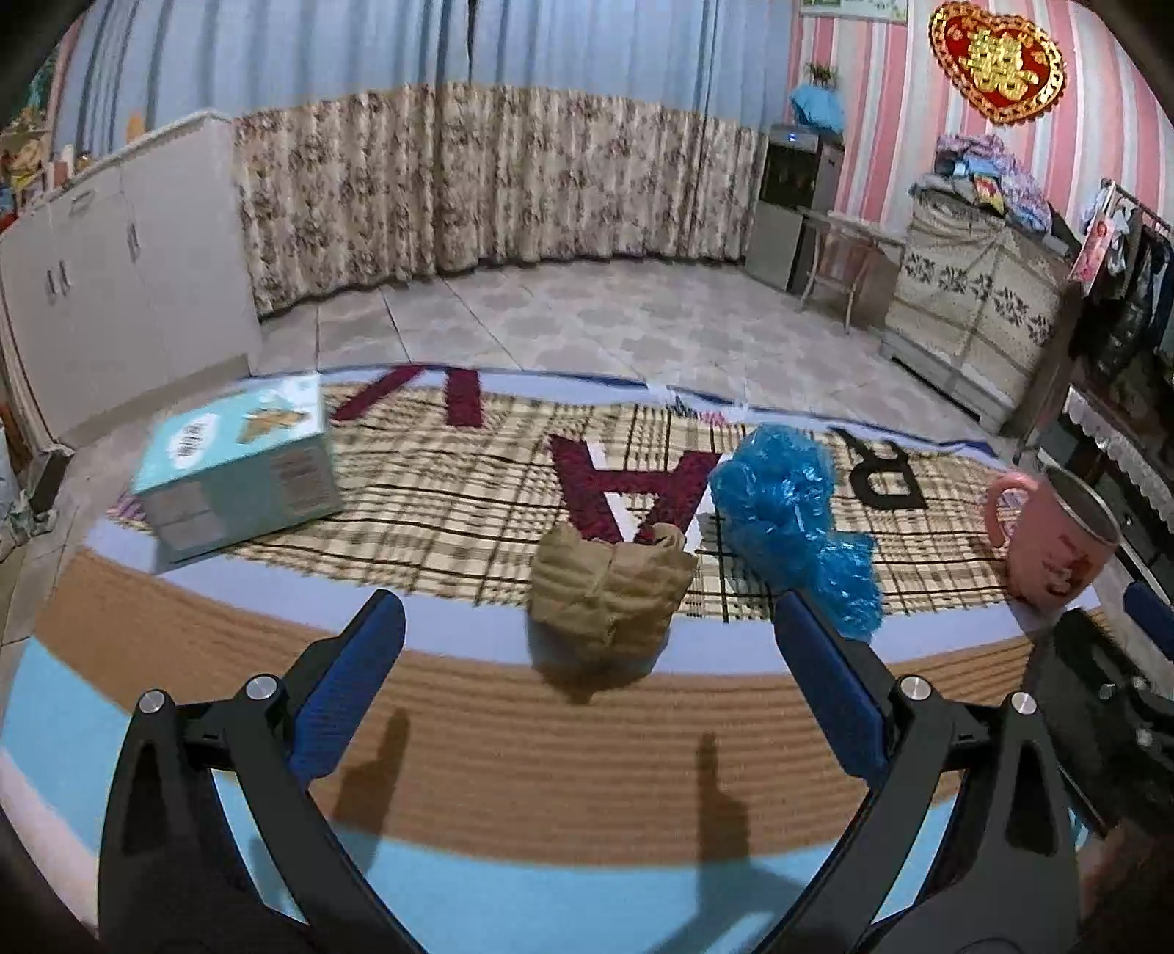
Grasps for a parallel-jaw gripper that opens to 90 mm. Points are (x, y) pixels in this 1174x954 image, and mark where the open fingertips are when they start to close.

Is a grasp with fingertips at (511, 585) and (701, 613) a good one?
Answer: Yes

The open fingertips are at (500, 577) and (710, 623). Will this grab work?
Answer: Yes

